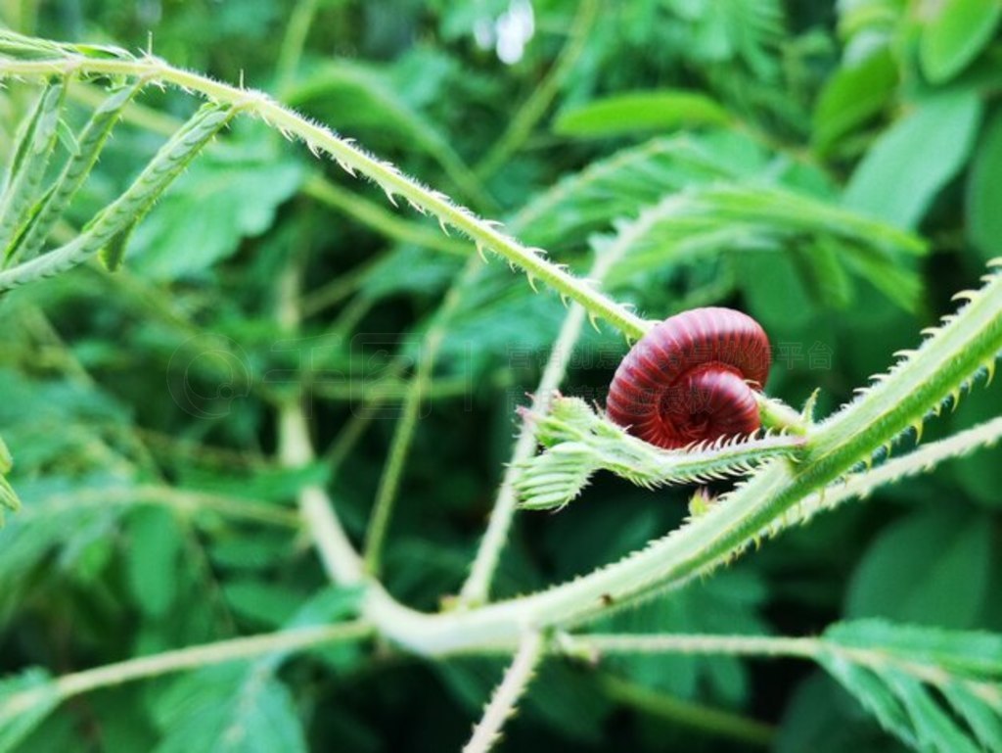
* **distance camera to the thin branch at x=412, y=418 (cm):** 22
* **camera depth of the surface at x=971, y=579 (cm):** 21
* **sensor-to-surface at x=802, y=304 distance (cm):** 22
